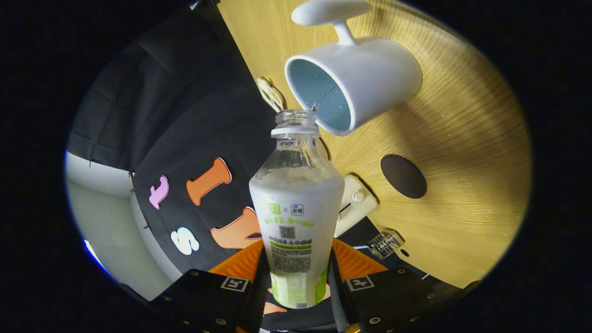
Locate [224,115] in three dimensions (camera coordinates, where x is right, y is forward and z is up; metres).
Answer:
(-0.392, 0.786, 0.323)

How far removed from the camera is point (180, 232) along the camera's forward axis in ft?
2.307

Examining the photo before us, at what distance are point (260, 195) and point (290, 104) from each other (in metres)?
0.445

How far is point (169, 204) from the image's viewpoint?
2.444 feet

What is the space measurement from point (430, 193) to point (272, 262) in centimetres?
25.6

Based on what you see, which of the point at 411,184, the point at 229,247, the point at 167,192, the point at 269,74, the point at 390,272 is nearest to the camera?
the point at 390,272

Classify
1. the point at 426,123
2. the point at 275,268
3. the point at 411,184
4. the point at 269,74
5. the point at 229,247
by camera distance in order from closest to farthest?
the point at 275,268 < the point at 426,123 < the point at 411,184 < the point at 269,74 < the point at 229,247

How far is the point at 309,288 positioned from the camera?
3.75 inches

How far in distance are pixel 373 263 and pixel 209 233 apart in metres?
0.825

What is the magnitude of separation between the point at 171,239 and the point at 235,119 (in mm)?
972

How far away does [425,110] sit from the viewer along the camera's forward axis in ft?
0.400

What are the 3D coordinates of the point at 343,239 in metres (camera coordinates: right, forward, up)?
(0.201, 0.598, -0.352)

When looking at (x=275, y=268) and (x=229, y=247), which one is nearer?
(x=275, y=268)

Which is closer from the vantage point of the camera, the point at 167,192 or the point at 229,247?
the point at 229,247

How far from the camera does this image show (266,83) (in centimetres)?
46.1

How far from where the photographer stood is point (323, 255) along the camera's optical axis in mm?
95

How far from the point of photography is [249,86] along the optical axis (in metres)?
0.806

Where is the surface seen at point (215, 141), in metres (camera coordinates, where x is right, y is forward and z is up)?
(-0.419, 0.761, 0.154)

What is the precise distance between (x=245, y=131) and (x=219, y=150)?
6.80 inches

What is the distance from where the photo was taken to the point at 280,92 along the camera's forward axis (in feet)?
1.475

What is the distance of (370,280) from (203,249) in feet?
3.057

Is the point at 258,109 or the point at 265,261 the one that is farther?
the point at 258,109

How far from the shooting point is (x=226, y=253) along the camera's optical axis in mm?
634
